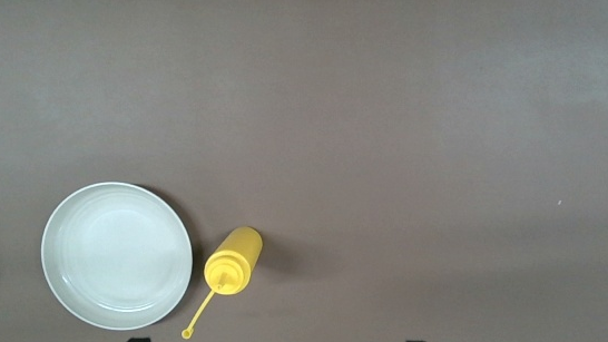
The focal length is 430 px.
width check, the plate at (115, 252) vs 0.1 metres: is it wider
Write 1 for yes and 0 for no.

1

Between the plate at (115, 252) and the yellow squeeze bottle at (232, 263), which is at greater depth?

The more distant is the plate.

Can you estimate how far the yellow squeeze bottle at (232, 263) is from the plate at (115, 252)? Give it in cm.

Somewhere around 23.4 centimetres.

